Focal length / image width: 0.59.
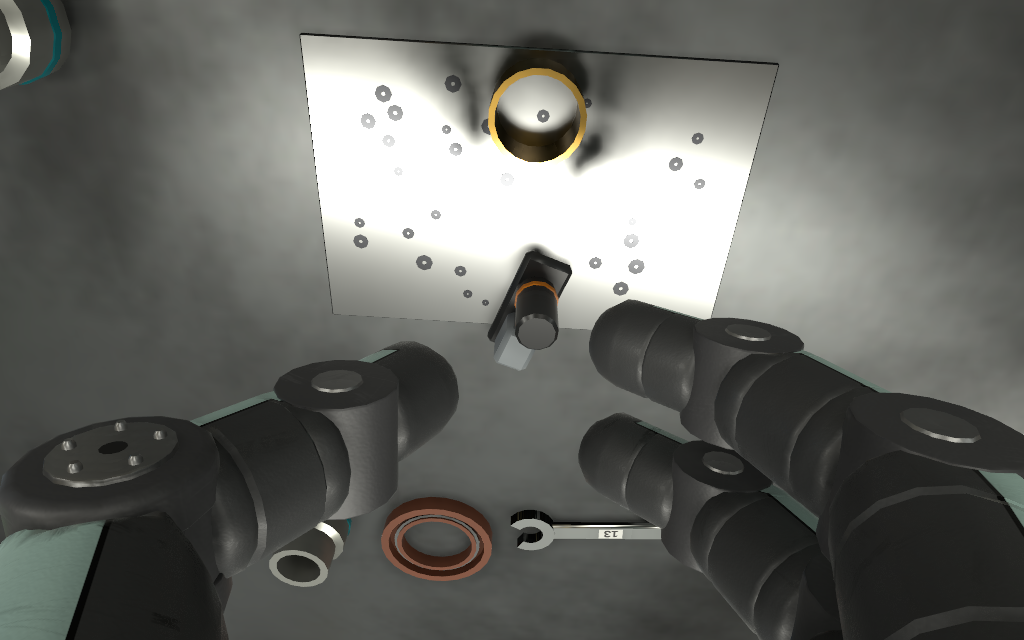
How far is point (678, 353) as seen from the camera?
0.417 feet

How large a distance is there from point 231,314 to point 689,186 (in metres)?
0.20

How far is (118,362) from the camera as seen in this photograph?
28.2 cm

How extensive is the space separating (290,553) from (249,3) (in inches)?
9.29

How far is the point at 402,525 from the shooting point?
328mm

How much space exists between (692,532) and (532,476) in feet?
0.63

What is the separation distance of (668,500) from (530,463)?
0.18 m

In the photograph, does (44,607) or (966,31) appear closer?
(44,607)

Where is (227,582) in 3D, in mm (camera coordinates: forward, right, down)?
(100, -46, 43)

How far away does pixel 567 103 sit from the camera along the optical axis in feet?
0.70

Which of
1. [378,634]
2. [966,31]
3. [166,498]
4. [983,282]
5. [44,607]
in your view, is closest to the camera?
[44,607]

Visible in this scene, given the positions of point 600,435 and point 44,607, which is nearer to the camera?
point 44,607

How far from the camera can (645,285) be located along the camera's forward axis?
25.1 cm

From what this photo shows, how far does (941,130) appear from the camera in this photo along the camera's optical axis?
0.713 feet

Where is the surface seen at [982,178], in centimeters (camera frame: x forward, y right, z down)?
(22.6, 17.2, -5.2)

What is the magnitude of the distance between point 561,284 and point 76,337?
21.7 centimetres

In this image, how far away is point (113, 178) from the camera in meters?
0.23

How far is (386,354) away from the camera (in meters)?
0.14

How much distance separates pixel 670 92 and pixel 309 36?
0.12 metres

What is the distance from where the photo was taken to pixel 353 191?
233 mm

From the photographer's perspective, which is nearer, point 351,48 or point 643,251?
point 351,48

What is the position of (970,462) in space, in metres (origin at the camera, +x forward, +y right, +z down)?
(0.078, 0.058, 0.018)

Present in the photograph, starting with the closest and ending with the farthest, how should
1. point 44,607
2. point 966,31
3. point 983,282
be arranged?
point 44,607 → point 966,31 → point 983,282
